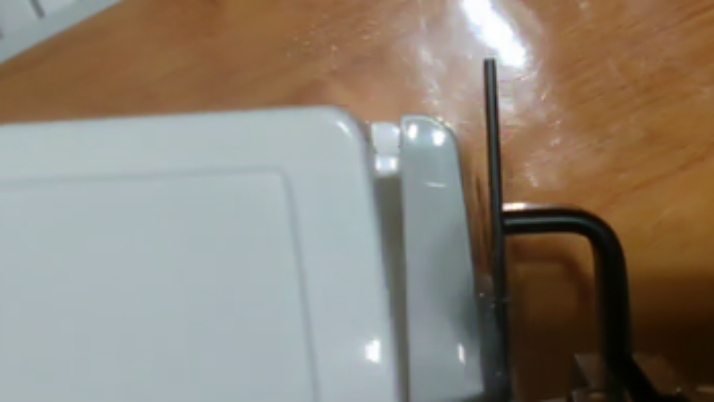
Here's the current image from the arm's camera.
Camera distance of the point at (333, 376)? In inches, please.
The point at (333, 376) is at a depth of 6.9 inches.
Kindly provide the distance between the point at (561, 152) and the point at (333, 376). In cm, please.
Straight-line distance, the point at (561, 152) to the point at (333, 376): 21.6 centimetres.
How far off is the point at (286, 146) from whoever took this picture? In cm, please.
The point at (286, 146) has a depth from the camera of 17.5 centimetres.
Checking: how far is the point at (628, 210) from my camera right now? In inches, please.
The point at (628, 210) sits 14.3 inches from the camera.
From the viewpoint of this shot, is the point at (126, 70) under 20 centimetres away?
No
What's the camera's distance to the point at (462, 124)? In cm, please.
Seen from the camera, the point at (462, 124) lies at a depth of 37.0 centimetres.
